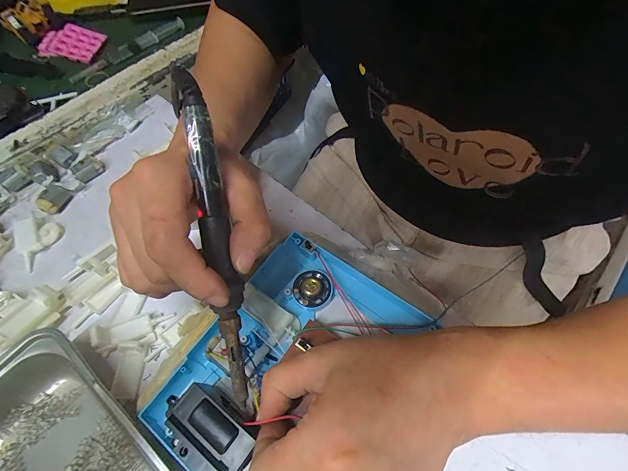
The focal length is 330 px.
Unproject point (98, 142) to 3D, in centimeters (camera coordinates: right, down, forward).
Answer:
(-24.8, -10.7, 37.7)

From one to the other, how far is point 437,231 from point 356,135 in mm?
156

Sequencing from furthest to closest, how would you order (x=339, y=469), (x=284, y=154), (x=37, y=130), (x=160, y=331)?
(x=284, y=154) → (x=37, y=130) → (x=160, y=331) → (x=339, y=469)

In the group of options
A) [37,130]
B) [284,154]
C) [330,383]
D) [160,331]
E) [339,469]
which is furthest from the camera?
[284,154]

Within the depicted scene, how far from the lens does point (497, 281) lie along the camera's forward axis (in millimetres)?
361

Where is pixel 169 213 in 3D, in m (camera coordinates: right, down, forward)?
(-0.069, -0.011, 0.156)

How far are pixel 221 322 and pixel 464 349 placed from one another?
13.3 centimetres

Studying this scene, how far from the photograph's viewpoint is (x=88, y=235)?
32.6 cm

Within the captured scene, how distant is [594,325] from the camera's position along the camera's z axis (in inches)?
7.63

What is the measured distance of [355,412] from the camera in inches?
5.66

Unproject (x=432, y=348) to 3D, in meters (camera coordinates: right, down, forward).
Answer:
(0.063, 0.060, 0.174)

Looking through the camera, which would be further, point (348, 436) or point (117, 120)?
point (117, 120)

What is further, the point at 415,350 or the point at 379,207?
the point at 379,207

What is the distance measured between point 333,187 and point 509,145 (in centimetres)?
23.2

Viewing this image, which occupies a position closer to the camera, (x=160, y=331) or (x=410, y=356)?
(x=410, y=356)

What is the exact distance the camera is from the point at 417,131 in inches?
8.72

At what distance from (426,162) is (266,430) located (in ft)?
0.707

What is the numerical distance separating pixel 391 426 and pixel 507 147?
0.537 feet

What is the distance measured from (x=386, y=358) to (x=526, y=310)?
29.4cm

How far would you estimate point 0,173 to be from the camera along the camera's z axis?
1.109ft

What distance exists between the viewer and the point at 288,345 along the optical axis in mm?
235

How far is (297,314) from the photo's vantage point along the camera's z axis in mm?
245

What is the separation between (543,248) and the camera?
336 millimetres
